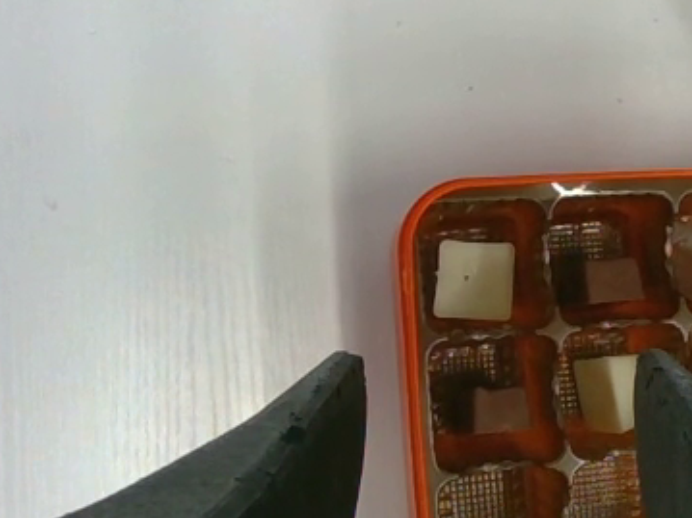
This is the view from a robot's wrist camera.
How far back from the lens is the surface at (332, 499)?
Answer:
12 centimeters
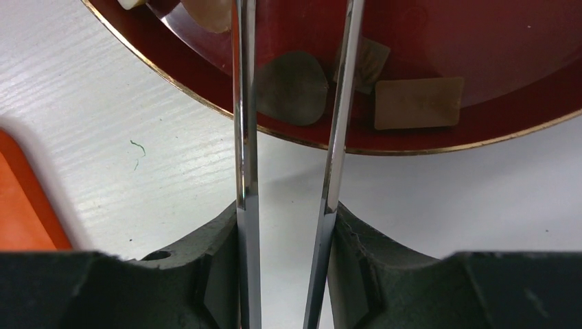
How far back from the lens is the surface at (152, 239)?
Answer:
19 centimeters
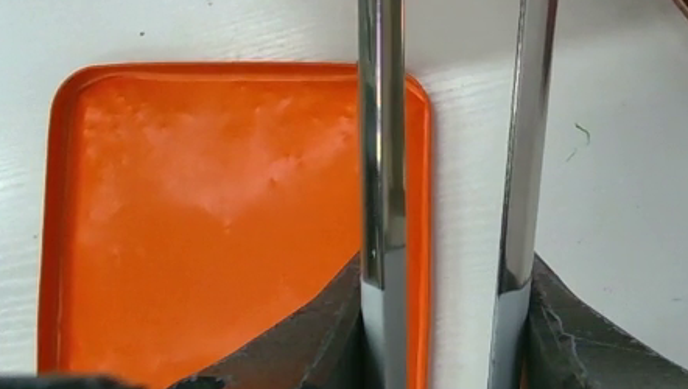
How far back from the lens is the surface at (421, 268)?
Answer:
31 centimeters
